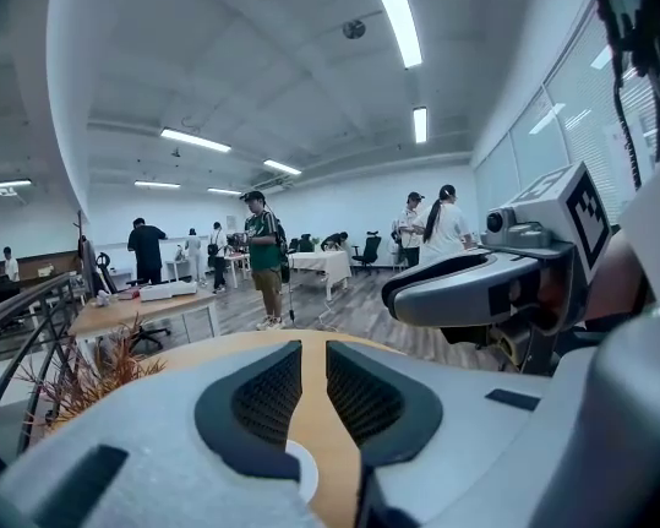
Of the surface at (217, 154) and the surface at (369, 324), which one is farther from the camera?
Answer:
The farther one is the surface at (217, 154).
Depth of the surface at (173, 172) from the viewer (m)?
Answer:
Estimated at 3.77 m.
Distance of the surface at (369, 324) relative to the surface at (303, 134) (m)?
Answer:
The distance is about 4.20 m.
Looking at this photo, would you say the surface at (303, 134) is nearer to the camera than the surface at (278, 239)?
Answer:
Nope.
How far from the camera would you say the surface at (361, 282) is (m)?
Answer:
That's 4.09 m.
